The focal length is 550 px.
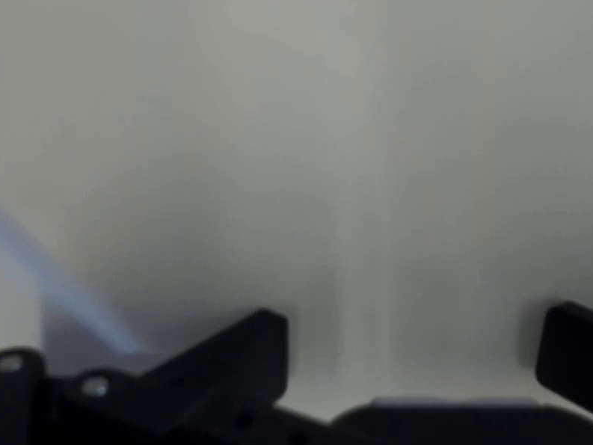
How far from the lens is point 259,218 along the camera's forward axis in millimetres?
145

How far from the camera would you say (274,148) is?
0.464 feet

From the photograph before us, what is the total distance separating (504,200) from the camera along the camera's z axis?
14.3cm

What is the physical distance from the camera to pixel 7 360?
0.102m

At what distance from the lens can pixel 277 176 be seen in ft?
0.469

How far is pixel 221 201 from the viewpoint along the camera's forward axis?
14.5 centimetres

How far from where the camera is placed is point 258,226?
146 millimetres

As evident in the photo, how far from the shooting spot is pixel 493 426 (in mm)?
89

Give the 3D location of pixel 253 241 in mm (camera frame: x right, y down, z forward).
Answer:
(-11, 5, 147)

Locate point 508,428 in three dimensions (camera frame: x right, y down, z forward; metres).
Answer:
(0.034, 0.033, 0.088)
